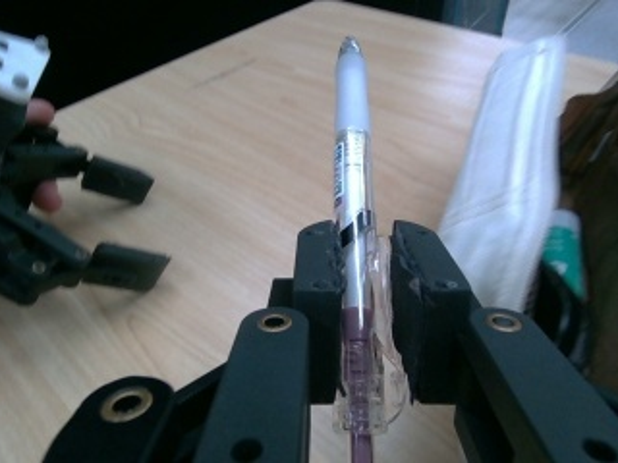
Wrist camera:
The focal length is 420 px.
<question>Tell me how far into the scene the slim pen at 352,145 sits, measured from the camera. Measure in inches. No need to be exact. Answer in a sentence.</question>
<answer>Relative to the camera, the slim pen at 352,145 sits at a depth of 5 inches.</answer>
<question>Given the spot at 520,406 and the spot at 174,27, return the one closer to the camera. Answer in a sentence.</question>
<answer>Between the spot at 520,406 and the spot at 174,27, the one more in the foreground is the spot at 520,406.</answer>
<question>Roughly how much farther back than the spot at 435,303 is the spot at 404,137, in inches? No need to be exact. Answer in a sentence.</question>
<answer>Along the optical axis, the spot at 404,137 is offset behind the spot at 435,303 by 10 inches.</answer>
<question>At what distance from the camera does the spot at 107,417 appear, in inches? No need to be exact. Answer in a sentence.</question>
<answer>The distance between the lens and the spot at 107,417 is 2 inches.</answer>
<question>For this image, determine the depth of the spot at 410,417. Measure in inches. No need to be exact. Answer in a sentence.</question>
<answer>The photo places the spot at 410,417 at a depth of 7 inches.</answer>
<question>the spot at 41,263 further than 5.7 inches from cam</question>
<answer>yes</answer>
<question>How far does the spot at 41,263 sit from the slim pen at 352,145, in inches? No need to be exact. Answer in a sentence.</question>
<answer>The slim pen at 352,145 and the spot at 41,263 are 6 inches apart.</answer>
